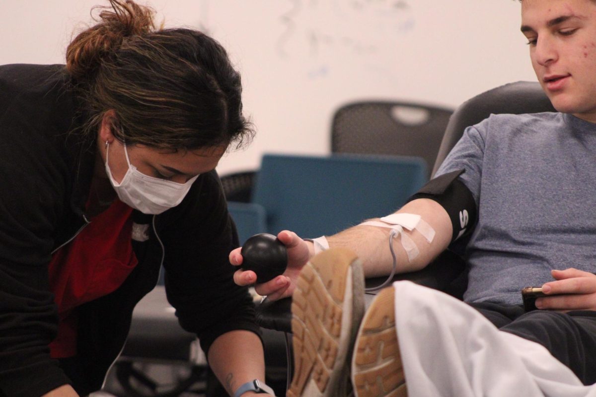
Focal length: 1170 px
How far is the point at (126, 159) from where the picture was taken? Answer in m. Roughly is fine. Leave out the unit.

1.86

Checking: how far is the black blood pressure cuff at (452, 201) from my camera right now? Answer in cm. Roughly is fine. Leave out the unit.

203

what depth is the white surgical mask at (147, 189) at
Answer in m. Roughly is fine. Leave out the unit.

1.89

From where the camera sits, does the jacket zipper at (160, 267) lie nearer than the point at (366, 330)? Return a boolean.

false

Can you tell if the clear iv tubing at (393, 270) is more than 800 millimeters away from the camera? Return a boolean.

true

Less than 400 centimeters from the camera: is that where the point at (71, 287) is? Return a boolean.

true

